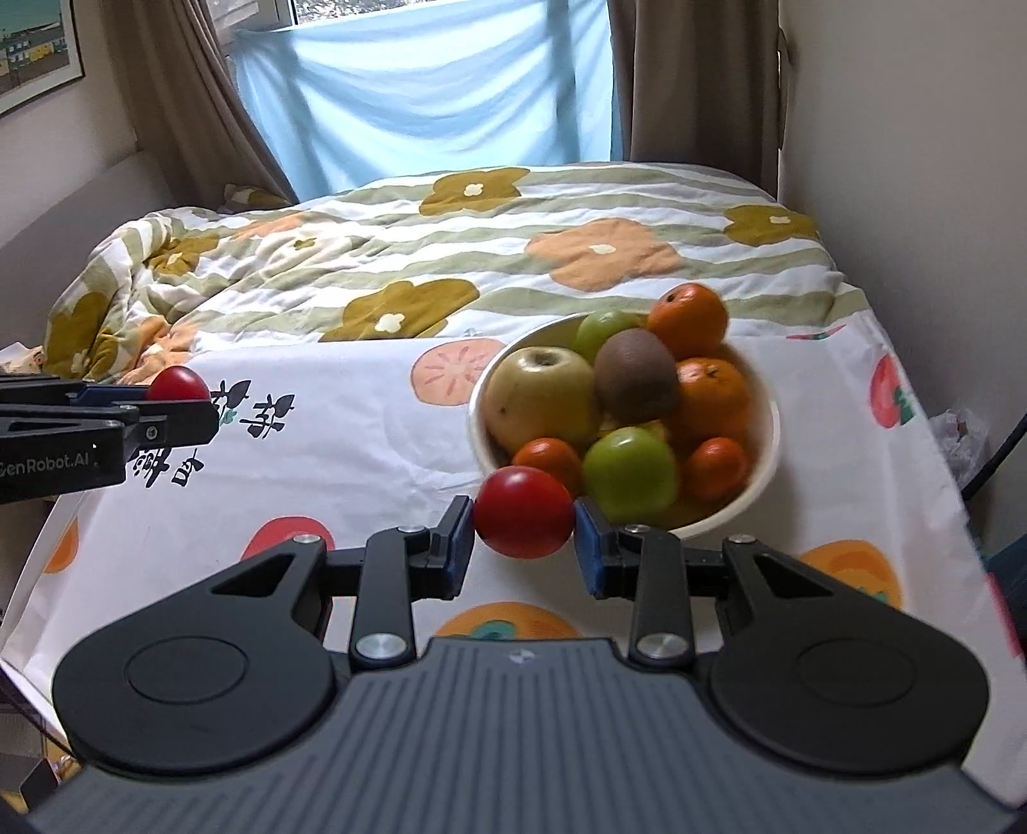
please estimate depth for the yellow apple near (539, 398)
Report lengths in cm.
26.8 cm
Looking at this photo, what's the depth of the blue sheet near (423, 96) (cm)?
134.3 cm
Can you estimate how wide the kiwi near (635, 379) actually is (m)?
0.048 m
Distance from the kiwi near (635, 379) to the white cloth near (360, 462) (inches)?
7.7 in
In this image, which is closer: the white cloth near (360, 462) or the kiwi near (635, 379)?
the kiwi
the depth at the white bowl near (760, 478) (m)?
0.239 m
